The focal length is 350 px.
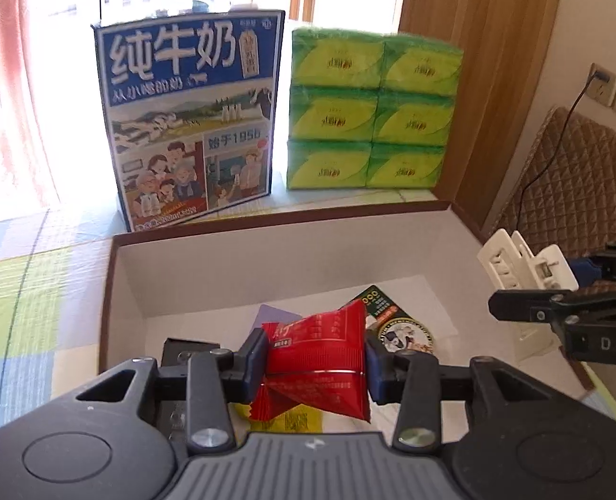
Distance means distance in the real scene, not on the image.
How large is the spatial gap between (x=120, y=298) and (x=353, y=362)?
22.5cm

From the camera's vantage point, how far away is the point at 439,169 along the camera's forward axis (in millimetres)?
564

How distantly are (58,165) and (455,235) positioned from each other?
1400 mm

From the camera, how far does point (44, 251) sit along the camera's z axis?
39.8 centimetres

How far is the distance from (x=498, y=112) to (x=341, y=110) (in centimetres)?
50.3

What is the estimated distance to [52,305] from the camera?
1.109ft

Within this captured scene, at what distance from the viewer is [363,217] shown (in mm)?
338

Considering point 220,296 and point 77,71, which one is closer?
point 220,296

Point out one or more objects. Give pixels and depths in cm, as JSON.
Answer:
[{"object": "blue milk carton case", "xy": [191, 129], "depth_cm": 39.1}, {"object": "red snack packet", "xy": [317, 361], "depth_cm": 12.3}, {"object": "quilted chair", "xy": [597, 186], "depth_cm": 59.7}, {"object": "open box", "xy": [274, 257], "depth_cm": 34.0}, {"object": "counter", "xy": [13, 304], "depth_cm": 32.6}, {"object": "green printed pack", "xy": [388, 318], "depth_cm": 37.7}]

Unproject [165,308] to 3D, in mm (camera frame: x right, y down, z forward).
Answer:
(-149, 61, 344)

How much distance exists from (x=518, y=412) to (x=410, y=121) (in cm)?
51.2

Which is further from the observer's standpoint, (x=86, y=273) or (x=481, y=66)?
(x=481, y=66)

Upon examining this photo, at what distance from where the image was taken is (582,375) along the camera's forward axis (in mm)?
206

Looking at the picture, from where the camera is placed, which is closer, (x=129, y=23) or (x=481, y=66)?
(x=129, y=23)

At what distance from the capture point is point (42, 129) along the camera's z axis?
0.983 m

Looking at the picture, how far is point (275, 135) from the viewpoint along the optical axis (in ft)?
1.689

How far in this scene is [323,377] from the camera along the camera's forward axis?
4.73 inches

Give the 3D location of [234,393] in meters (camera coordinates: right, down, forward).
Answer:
(-0.022, 0.044, 0.100)
